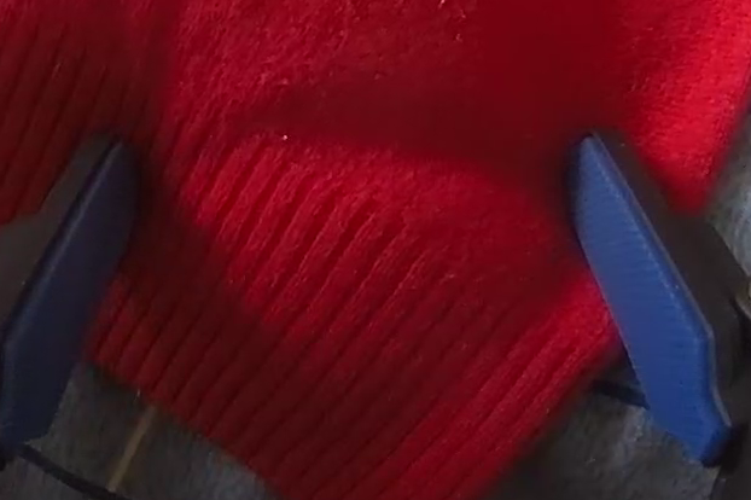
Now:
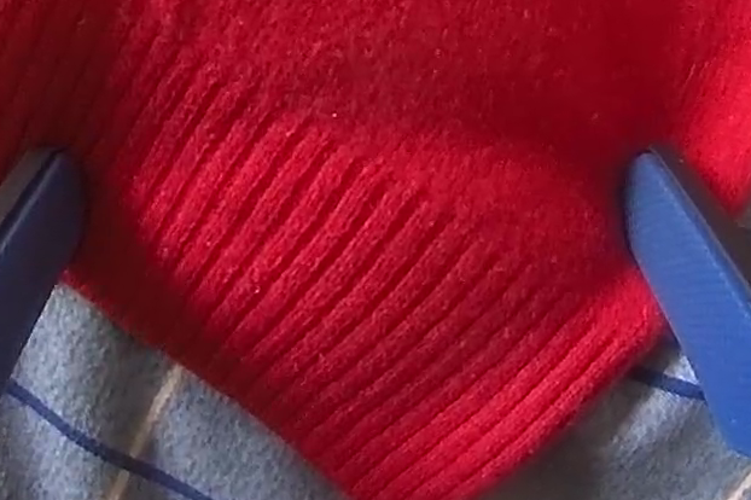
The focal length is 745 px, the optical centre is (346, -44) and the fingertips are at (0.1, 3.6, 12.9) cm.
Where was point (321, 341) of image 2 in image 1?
[282, 365]
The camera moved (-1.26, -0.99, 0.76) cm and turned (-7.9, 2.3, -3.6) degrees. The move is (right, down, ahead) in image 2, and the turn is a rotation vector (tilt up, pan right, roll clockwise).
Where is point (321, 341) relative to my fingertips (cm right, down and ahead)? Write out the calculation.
Same point in image 1: (282, 365)
Lens distortion: noticeable, but triangulation still works here
With the camera's turn undone = (282, 365) rotated by (7.9, -2.3, 3.6) degrees = (236, 236)
Shift in y = 236 - 341 = -105 px
Pixels from centre = 236 - (-44) = 280 px
Depth = (focal length × move down - pixels from centre × move ahead) / shift = (745 × (-0.99) - 280 × 0.76) / (-105) = (-737.55 - 212.8) / (-105) = -950.35 / (-105) = 9.1 cm
Right of the camera ≈ -0.3 cm
Down from the camera ≈ 5.2 cm
From the fingertips = (right, down, depth) - fingertips = (-0.3, 5.2, 9.1) - (0.1, 3.6, 12.9) = (-0.4, 1.6, -3.8) cm
Between the fingers? maybe
